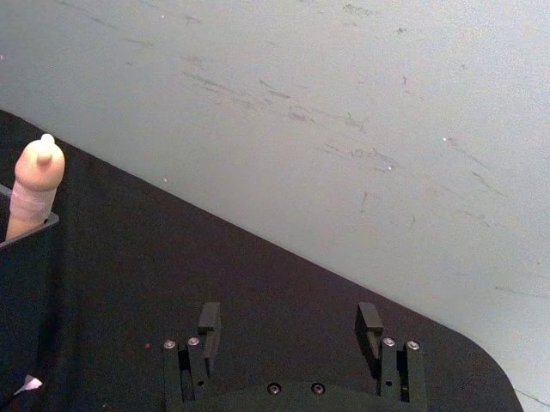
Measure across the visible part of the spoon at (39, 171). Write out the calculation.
Actual size ≈ 4.5 cm
Opposite edges: (30, 231), (45, 134)
Apparent size = √((45 - 30)² + (231 - 134)²) = 98 px
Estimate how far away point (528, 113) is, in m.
0.326
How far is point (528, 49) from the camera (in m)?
0.309
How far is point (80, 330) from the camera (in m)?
0.256
